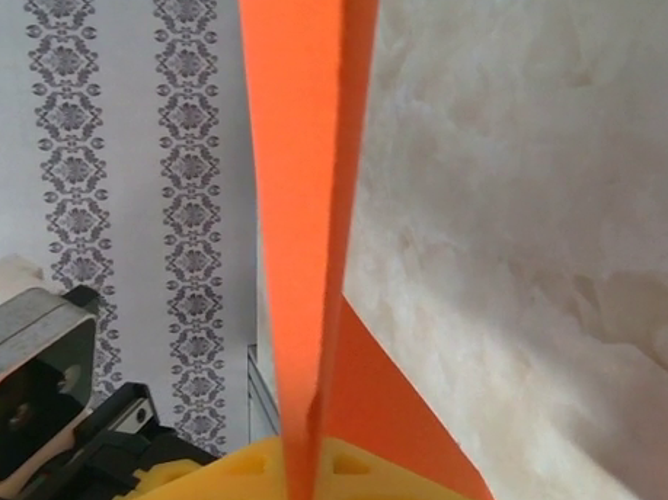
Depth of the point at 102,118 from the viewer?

25 in

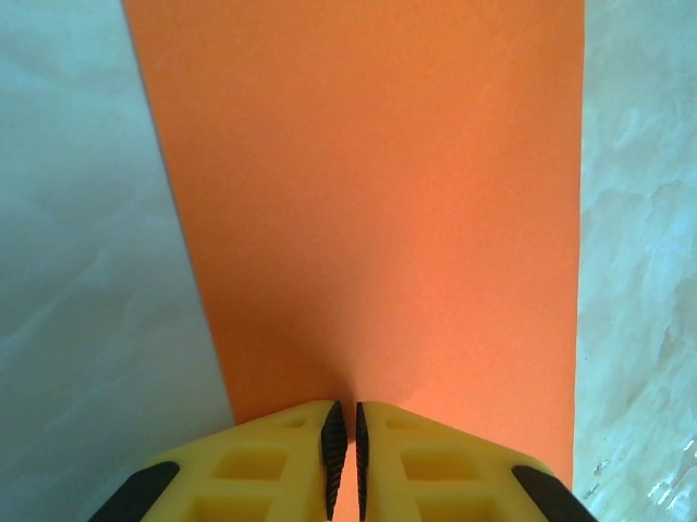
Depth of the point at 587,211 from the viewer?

5 in

